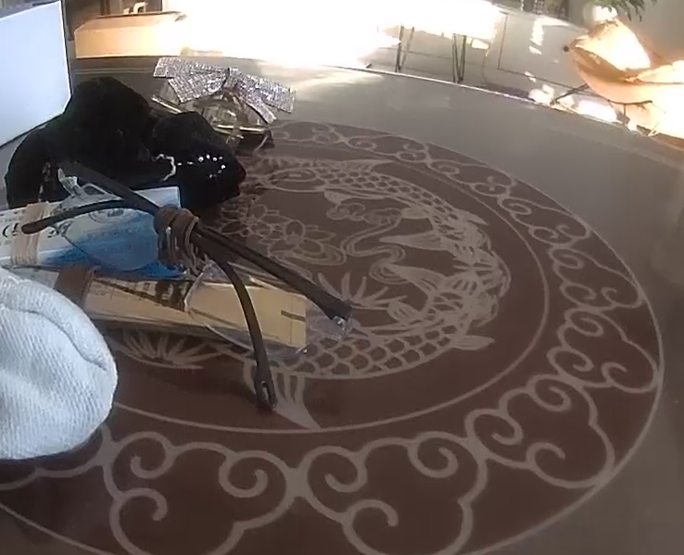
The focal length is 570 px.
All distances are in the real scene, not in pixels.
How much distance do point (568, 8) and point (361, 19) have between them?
3.685ft

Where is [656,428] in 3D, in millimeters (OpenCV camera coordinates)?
(117, 50, 182)

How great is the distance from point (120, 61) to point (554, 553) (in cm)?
65.0

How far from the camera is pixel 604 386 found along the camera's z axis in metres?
0.198

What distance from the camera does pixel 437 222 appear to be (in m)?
0.290

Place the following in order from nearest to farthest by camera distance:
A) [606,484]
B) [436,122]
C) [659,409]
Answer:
[606,484] < [659,409] < [436,122]

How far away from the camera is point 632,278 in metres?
0.270

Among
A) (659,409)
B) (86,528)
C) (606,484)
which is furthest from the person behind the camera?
(659,409)

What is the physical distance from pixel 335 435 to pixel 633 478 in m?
0.101

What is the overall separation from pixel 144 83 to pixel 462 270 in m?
0.396

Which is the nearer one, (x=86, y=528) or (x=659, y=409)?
(x=86, y=528)

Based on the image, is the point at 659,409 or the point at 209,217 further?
the point at 209,217

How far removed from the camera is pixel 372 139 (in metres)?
0.387

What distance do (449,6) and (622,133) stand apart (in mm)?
2643

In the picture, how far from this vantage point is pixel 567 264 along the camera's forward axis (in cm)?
27.0

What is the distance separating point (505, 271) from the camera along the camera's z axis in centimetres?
25.7

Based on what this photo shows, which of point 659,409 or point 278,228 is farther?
point 278,228

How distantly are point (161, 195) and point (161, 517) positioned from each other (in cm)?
14.6

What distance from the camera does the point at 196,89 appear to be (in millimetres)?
317

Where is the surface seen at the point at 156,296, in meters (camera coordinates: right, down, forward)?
(-0.067, 0.005, 0.200)

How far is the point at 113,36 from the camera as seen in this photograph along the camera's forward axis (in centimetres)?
284.3

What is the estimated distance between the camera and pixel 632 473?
0.164 m

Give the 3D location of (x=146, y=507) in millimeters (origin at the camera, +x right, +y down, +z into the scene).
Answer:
(-55, 62, 142)
